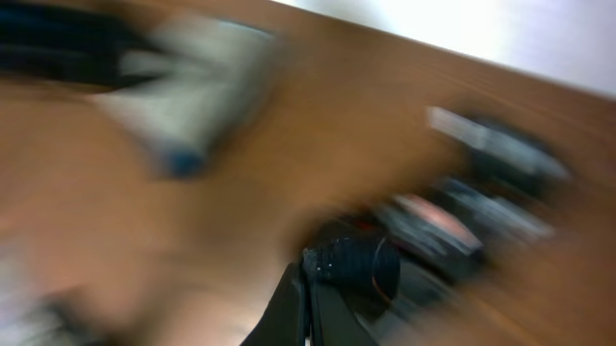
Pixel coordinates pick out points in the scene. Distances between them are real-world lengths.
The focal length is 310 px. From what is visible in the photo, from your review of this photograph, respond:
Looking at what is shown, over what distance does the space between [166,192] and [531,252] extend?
1.993 ft

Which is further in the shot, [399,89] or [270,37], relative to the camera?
[270,37]

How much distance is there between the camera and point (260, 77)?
0.587m

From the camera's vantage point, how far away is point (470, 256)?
16.32 inches

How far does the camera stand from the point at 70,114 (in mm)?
803

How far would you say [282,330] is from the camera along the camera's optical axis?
61 mm

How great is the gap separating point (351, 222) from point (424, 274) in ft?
0.409

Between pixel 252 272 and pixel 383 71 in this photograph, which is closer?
pixel 252 272

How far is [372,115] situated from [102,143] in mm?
623

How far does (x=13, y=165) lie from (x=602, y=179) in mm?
1213

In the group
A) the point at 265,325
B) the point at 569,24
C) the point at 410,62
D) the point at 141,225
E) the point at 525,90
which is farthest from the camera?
the point at 141,225

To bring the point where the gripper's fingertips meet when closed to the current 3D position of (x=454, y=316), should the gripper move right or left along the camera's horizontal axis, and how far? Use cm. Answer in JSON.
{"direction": "right", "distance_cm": 19.3}

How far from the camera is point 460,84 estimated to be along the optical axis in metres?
0.498

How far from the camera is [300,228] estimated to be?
19.86 inches

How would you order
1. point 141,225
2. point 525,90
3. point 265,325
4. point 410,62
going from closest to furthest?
point 265,325 → point 525,90 → point 410,62 → point 141,225

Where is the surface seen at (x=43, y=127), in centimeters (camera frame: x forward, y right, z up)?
(82.3, -69.5, 11.8)

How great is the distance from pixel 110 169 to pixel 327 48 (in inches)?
21.20

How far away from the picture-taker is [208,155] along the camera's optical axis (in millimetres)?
598

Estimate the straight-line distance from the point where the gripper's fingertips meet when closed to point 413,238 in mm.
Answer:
385

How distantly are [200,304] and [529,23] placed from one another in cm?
63.0

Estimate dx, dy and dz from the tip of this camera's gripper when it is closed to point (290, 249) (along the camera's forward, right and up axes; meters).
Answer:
(0.404, -0.024, -0.090)

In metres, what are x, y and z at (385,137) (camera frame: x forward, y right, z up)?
(0.509, 0.131, 0.055)

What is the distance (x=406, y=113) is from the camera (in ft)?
1.676

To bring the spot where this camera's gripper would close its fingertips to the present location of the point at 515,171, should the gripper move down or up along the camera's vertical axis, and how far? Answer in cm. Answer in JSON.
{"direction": "up", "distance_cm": 3.5}

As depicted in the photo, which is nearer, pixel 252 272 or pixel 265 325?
pixel 265 325

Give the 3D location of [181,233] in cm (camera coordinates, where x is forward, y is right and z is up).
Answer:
(57.5, -22.8, -11.4)

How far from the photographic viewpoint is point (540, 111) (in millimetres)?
446
